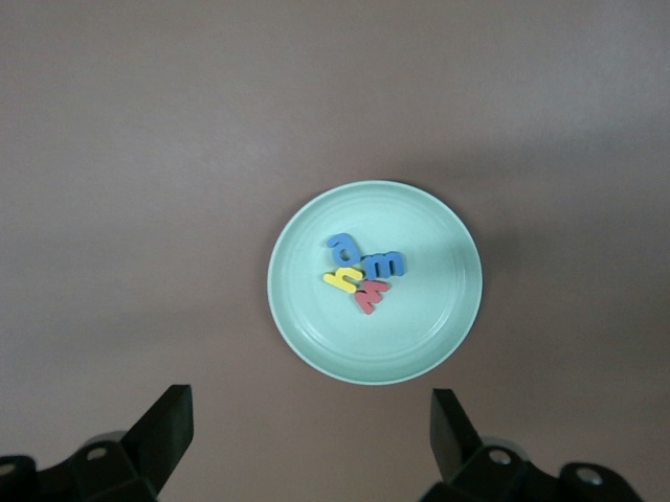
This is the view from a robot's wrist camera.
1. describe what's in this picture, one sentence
A round plate with four small letter-shaped pieces on it sits on a plain surface, with two black gripper fingers at the bottom edge.
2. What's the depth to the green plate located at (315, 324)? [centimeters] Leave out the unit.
41.4
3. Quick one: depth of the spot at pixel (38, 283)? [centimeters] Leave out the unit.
42.0
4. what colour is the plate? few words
light mint green
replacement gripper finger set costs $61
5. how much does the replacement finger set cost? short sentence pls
The replacement gripper finger set costs $61.
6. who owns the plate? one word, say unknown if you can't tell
Unknown
